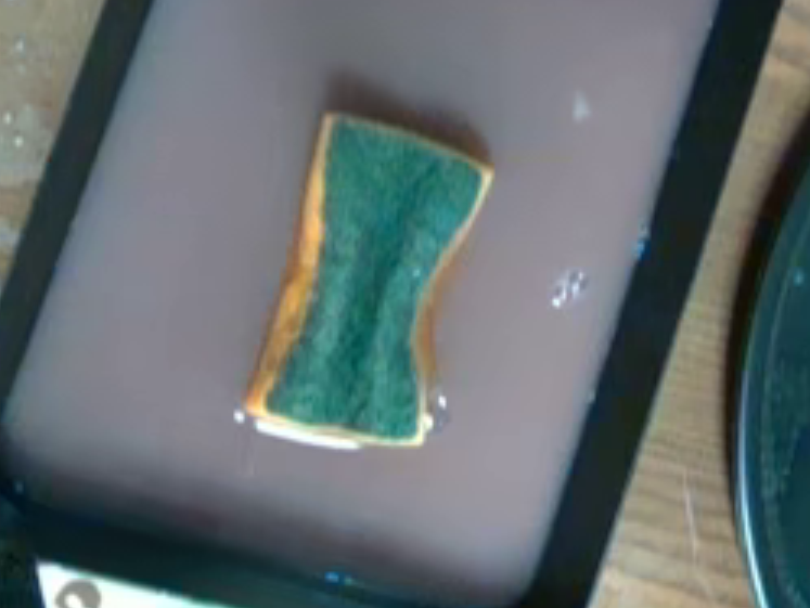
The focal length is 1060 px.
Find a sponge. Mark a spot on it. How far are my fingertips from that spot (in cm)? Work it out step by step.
Where the fingertips would meet: pixel (465, 603), depth ~ 9.5 cm
Sponge: pixel (391, 196), depth ~ 31.8 cm
Ahead = object depth - fingertip depth = 31.8 - 9.5 = 22.3 cm
Right of the fingertips ~ -2.4 cm
Down from the fingertips ~ -4.3 cm
Straight-line distance = sqrt(ahead**2 + right**2 + down**2) = sqrt(22.3**2 + (-2.4)**2 + (-4.3)**2) = 22.8 cm
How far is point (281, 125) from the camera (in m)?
0.329
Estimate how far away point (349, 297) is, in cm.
32.4
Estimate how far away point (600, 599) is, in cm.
35.5
